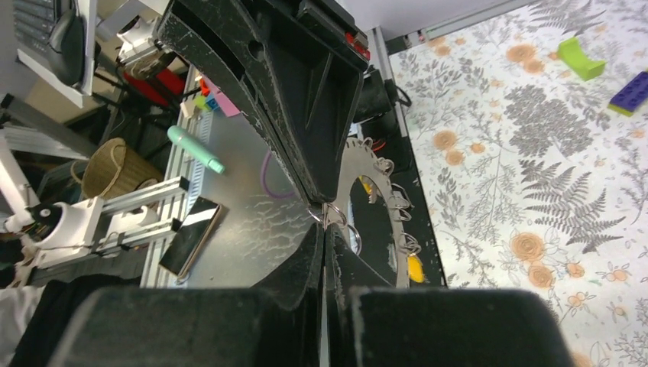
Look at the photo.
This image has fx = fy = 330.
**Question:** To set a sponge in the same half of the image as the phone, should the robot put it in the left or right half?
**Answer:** left

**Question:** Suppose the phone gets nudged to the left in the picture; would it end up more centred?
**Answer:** no

